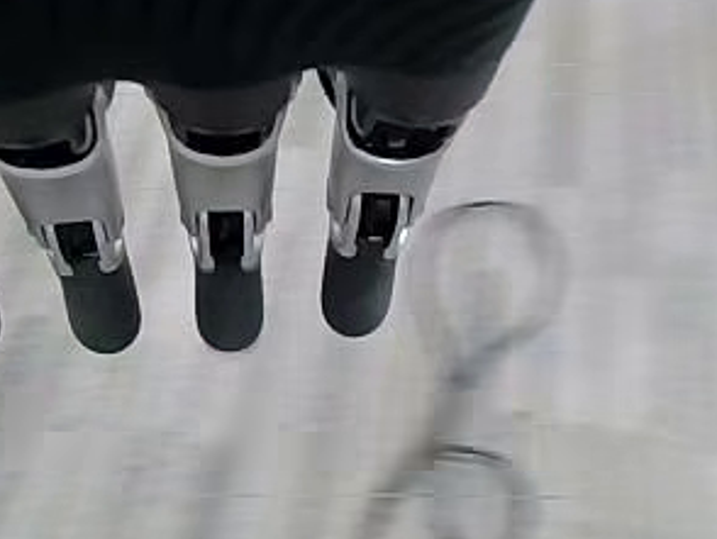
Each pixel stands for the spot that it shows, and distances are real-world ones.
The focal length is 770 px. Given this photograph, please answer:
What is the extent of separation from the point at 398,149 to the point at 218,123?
28mm

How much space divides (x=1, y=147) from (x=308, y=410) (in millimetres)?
460

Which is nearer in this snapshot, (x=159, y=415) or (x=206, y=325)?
(x=206, y=325)

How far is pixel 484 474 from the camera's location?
21.15 inches

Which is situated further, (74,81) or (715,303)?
(715,303)

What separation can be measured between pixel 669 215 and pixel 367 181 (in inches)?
22.36

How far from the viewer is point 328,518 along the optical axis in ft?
1.687

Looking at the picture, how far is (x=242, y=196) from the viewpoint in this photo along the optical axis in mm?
132

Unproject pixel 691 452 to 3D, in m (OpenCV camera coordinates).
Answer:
(0.236, 0.132, 0.554)

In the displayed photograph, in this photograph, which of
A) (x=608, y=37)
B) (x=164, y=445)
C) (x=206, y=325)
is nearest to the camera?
(x=206, y=325)

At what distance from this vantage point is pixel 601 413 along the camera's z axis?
0.563 metres

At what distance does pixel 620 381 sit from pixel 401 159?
1.629ft

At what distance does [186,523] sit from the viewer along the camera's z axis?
0.504m

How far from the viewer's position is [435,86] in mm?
86

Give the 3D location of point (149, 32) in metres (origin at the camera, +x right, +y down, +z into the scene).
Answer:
(-0.020, -0.022, 0.072)

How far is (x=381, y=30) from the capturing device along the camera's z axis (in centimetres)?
7.6

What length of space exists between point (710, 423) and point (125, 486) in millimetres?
421

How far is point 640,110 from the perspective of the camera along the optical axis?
0.700 metres

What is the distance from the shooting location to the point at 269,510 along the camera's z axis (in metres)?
0.512

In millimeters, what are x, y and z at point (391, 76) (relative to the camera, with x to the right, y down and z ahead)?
(3, -20, 81)

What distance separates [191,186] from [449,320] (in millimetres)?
474

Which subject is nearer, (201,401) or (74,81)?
(74,81)

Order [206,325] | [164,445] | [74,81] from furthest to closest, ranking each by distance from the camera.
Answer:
[164,445] → [206,325] → [74,81]
